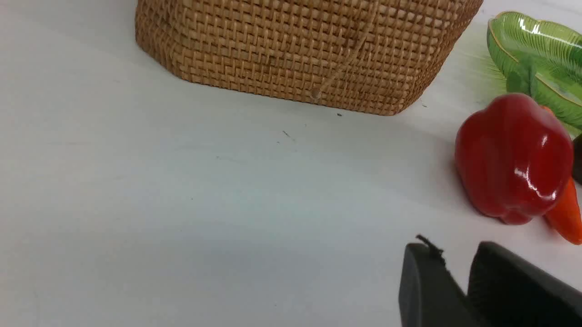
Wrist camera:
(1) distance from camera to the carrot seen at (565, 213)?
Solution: Approximately 312 millimetres.
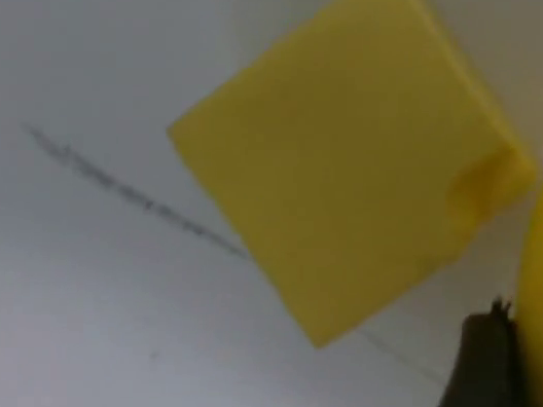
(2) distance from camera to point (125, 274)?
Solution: Approximately 164 millimetres.
